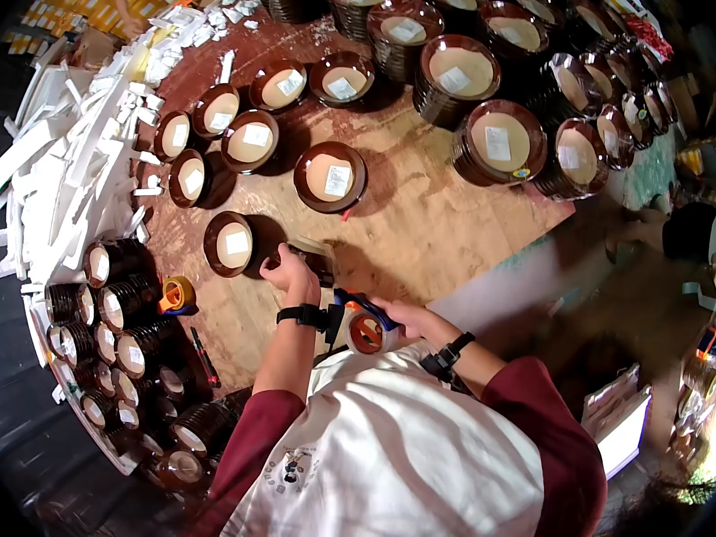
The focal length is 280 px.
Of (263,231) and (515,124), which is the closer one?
(515,124)

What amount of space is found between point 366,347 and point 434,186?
0.43m

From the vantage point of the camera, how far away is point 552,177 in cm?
48.4

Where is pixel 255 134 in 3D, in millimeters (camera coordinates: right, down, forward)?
(-270, -353, 627)

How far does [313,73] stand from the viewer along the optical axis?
556 millimetres

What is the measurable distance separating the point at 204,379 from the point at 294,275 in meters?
0.65

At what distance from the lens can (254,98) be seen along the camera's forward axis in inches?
23.98

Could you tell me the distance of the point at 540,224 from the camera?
64.9cm

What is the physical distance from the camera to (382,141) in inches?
26.22

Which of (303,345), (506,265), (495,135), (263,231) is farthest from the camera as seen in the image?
(506,265)

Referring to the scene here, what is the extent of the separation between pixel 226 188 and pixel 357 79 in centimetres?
48.0

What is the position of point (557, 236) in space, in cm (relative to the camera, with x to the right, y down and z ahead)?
(132.0, -20.4, 146.3)

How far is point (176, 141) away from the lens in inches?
25.35

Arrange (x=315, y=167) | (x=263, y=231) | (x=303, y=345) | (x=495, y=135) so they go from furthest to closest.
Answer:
(x=263, y=231), (x=315, y=167), (x=495, y=135), (x=303, y=345)

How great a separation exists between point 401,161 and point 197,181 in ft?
1.90

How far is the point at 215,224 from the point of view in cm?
64.0

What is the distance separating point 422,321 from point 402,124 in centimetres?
50.3

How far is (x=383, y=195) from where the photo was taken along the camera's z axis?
2.229 feet

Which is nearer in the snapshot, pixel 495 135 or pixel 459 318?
pixel 495 135

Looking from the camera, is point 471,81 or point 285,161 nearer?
point 471,81

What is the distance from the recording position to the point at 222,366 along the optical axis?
0.80 metres

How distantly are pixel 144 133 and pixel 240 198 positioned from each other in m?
0.58

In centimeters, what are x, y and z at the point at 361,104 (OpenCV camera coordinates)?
(0.9, -42.9, 62.8)
